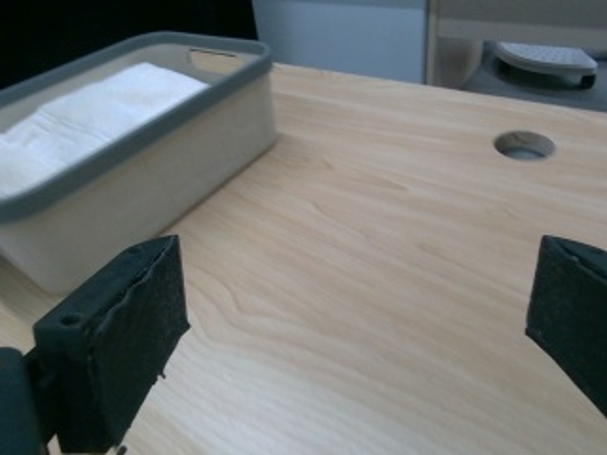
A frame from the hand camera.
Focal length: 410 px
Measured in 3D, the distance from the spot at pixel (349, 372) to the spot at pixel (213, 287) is 112 mm.
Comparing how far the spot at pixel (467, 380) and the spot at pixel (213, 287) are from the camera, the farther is the spot at pixel (213, 287).
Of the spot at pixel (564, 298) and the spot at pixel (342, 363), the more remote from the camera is the spot at pixel (342, 363).
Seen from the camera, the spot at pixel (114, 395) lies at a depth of 66 mm.
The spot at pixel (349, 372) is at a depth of 218 mm.
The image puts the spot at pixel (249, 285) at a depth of 276 mm.
